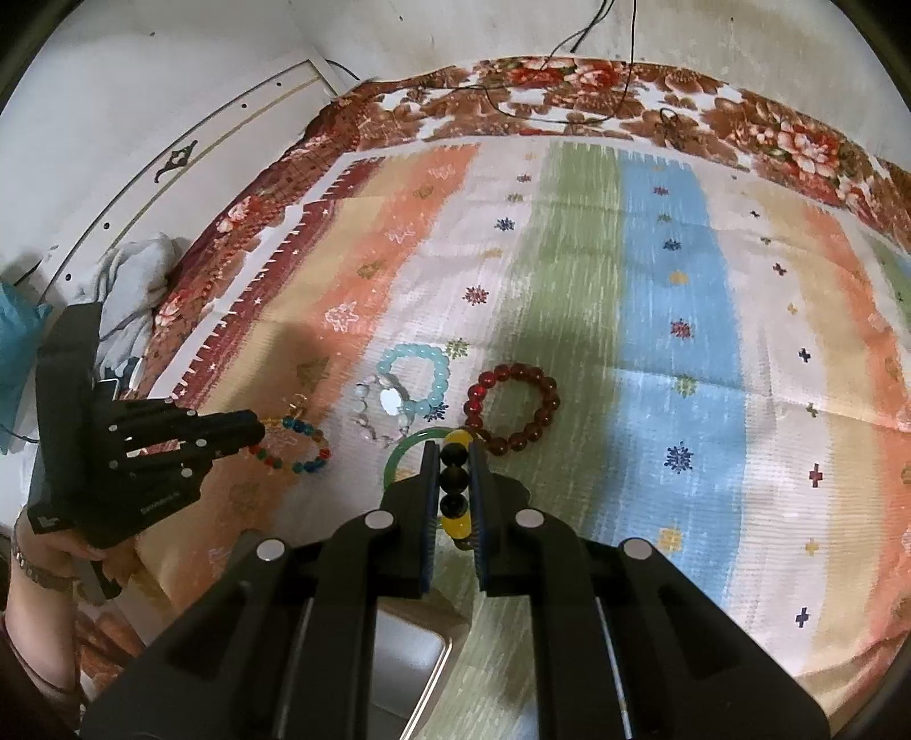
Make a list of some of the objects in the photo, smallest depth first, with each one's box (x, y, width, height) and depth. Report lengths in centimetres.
- dark red bead bracelet: [463, 363, 97, 93]; 23.7 cm
- green bangle: [383, 427, 70, 63]; 25.1 cm
- light blue bead bracelet: [376, 343, 74, 74]; 27.0 cm

